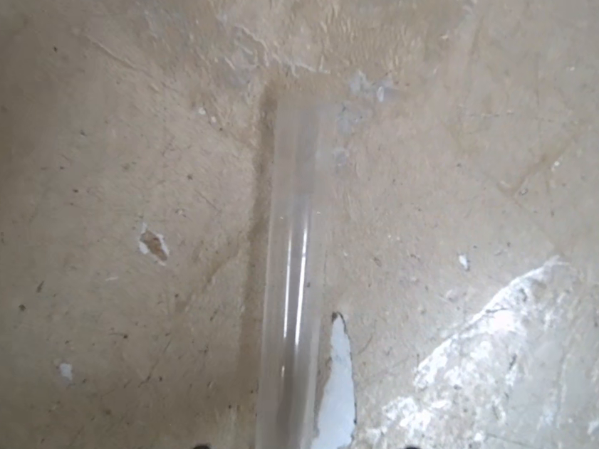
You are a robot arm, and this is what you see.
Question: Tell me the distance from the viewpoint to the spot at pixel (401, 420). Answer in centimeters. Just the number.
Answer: 13.2

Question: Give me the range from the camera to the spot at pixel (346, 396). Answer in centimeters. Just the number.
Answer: 13.1

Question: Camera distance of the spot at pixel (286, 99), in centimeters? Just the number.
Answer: 13.0

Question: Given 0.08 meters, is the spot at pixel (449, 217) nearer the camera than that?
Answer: no

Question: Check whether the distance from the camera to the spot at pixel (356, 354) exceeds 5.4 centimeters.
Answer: yes

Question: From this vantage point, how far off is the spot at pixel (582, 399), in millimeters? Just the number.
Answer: 134

